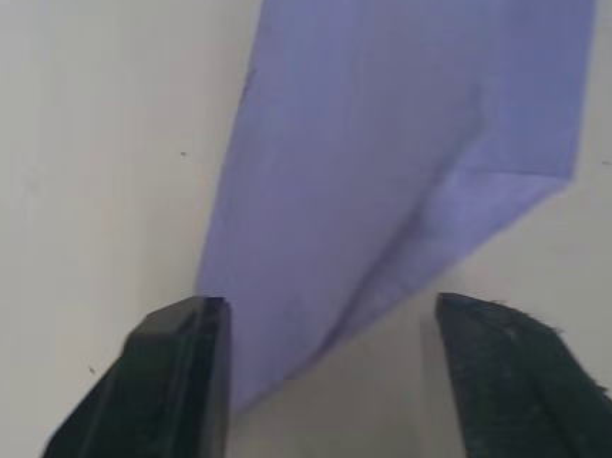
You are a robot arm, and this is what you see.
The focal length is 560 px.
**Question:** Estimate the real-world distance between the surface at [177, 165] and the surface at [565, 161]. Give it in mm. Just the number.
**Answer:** 87

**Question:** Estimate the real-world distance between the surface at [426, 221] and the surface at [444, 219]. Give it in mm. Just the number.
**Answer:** 3

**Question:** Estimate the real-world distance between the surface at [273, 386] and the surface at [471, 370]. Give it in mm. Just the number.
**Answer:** 33

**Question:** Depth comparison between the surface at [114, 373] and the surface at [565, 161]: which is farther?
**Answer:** surface at [565, 161]

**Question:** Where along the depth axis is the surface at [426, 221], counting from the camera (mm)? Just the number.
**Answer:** 108

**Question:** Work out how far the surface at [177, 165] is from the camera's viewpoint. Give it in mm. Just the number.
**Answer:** 137

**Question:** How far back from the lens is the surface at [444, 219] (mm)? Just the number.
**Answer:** 107

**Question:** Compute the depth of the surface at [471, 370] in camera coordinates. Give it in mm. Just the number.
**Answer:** 85

